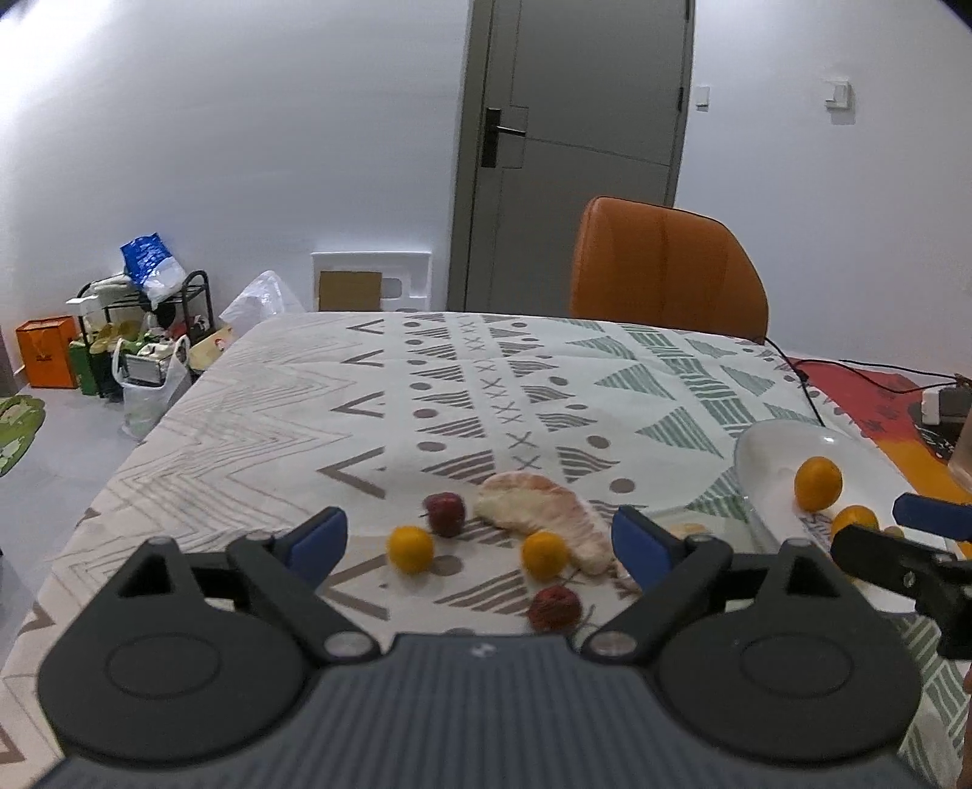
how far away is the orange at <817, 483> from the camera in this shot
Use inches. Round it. About 10 in
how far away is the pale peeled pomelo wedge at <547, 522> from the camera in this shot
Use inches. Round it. About 10 in
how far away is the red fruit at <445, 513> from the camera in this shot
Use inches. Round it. About 9 in
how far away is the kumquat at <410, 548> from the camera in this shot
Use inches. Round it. About 8 in
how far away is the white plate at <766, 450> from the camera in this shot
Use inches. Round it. About 12 in
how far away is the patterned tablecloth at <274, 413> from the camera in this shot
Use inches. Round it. About 13 in
